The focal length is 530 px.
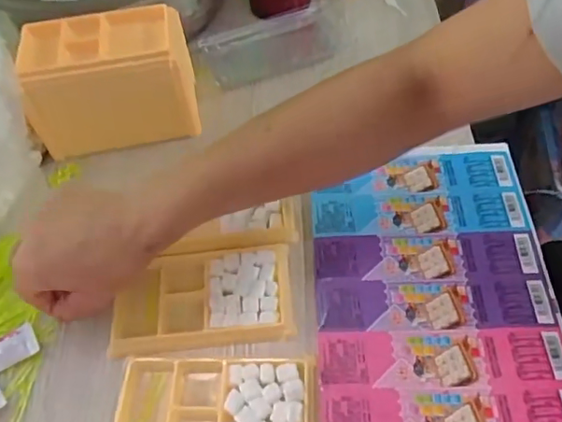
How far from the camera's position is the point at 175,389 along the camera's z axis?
36.7cm

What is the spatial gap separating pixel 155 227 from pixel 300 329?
0.418 ft

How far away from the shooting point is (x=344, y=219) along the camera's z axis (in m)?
0.436

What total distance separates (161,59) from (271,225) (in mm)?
164

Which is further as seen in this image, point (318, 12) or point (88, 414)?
point (318, 12)

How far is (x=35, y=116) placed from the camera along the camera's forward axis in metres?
0.464

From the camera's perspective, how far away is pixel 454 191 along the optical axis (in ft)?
1.460

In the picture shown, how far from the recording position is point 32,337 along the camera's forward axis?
39.7 cm

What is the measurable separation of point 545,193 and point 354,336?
1.626 feet

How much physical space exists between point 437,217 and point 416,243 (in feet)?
0.106

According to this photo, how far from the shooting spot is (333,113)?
1.131 ft

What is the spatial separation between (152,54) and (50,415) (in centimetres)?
28.4

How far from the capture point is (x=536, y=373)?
1.173 feet

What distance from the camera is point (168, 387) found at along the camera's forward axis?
0.370 metres

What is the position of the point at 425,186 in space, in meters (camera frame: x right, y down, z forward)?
(0.122, -0.021, 0.450)

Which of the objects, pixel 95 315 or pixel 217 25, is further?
pixel 217 25

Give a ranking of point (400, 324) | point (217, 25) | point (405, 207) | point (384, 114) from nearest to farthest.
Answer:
1. point (384, 114)
2. point (400, 324)
3. point (405, 207)
4. point (217, 25)

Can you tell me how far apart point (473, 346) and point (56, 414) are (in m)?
0.294

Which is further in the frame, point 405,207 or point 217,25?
point 217,25

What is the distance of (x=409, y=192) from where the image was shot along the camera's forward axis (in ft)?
1.468

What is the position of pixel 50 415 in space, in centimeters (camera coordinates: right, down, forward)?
(-16.0, 14.2, 36.9)

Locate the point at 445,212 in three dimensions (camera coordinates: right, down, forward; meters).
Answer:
(0.135, 0.001, 0.435)

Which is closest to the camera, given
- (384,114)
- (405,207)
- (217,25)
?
(384,114)
